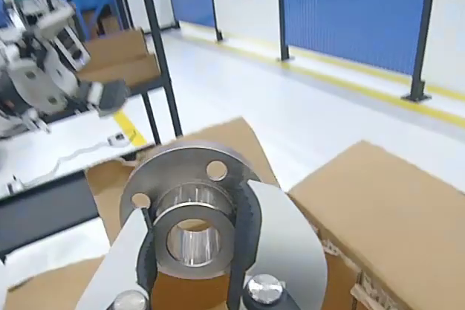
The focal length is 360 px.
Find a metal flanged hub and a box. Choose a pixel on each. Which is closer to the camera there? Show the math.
Metal flanged hub: at (186, 186), depth ≈ 12.5 cm
Box: at (447, 304), depth ≈ 28.9 cm
Comparison: 12.5 < 28.9
Closer to the camera: metal flanged hub
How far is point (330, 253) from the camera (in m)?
0.400
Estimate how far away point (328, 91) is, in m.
2.601
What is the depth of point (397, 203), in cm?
37.8
